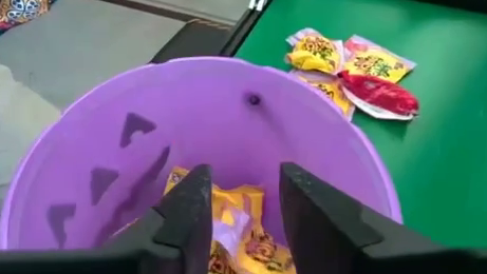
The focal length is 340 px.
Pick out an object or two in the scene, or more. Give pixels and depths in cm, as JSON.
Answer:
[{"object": "purple bowl", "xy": [84, 179], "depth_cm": 20.4}, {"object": "yellow packets", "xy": [236, 252], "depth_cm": 20.8}]

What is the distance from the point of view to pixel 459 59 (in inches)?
16.68

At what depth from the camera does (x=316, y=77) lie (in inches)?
15.17

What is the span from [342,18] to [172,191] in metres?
0.450

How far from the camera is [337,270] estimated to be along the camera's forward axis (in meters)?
0.071

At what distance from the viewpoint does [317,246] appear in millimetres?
79

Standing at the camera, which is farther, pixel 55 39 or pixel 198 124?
pixel 55 39

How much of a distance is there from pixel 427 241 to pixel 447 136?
32.8cm

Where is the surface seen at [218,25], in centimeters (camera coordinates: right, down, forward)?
(-13.6, -59.5, 179.1)

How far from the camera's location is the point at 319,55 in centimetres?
38.7

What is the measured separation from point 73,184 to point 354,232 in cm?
17.6

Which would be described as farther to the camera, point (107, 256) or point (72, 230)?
point (72, 230)

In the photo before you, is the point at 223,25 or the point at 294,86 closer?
the point at 294,86

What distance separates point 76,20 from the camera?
180.2cm

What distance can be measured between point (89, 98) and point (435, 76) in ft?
1.230

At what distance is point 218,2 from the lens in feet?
6.316

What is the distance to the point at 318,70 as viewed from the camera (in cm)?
39.0

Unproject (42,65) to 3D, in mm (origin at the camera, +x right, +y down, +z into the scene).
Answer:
(-977, -347, 1570)
